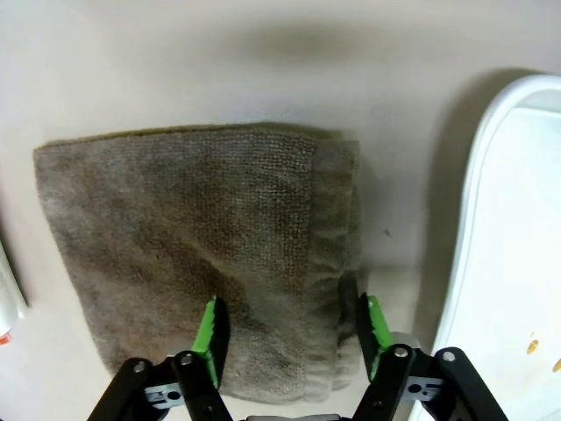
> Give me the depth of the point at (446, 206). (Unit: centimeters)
Roughly 14.2 centimeters.
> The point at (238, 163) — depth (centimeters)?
Roughly 12.9 centimeters from the viewpoint.
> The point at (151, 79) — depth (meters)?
Roughly 0.129 meters from the viewpoint.
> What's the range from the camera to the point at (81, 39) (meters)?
About 0.121 meters.
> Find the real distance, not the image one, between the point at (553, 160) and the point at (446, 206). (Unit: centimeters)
It's about 7.4 centimeters.
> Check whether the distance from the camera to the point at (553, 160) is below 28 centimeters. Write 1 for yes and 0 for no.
1
